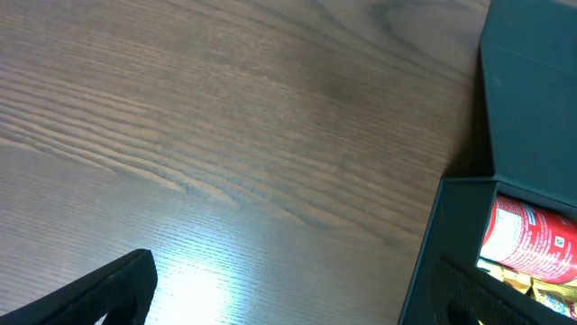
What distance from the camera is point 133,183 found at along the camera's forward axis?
0.309 metres

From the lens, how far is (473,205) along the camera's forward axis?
263mm

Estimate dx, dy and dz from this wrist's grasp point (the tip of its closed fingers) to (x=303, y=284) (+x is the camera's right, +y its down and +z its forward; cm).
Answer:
(1.4, 9.6, 21.6)

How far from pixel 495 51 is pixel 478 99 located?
0.059m

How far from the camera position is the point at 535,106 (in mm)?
299

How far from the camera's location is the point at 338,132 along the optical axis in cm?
32.2

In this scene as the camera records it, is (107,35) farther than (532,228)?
Yes

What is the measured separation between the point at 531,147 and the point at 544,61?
142mm

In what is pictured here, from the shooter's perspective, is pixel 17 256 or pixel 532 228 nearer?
pixel 532 228

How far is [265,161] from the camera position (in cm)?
31.7

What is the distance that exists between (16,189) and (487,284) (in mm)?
408

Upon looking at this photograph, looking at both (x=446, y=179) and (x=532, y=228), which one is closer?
(x=532, y=228)

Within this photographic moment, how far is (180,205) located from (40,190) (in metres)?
0.148

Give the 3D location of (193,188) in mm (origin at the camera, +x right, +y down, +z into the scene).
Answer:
(-104, 27, 312)

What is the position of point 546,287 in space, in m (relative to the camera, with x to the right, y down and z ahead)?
(0.255, 0.124, 0.288)

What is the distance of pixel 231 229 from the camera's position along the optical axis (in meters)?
0.311

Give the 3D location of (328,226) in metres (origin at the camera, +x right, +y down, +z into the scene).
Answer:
(0.041, 0.068, 0.316)

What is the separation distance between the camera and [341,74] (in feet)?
1.068

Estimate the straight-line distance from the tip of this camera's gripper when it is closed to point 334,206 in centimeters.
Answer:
22.8

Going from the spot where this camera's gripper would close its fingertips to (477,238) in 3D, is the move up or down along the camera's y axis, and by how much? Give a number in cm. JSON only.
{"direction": "down", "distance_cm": 3.0}

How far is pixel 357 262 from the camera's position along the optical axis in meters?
0.315

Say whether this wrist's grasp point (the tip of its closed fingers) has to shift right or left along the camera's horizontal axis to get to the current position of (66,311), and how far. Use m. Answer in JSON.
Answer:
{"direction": "left", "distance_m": 0.045}

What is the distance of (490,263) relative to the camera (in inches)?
10.68

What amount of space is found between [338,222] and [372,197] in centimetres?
4.7

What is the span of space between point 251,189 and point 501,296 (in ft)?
0.870
